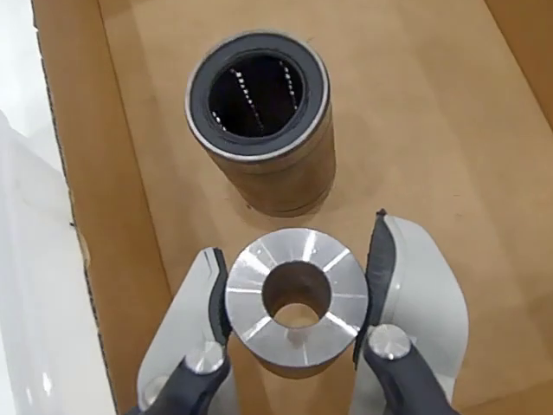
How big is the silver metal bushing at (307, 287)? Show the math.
Real size ≈ 3.7 cm
Edge pixels: (245, 346), (349, 249)
Size in the image = √((349 − 245)² + (346 − 249)²) = 142 px
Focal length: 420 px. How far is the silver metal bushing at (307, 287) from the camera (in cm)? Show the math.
Distance = focal length × real size / size in the image = 420 × 3.7 / 142 = 10.9 cm
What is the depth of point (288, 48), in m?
0.142
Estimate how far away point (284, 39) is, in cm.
14.3
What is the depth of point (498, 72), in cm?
20.2
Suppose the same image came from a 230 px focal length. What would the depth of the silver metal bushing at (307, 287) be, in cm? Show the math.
Distance = focal length × real size / size in the image = 230 × 3.7 / 142 = 6.0 cm
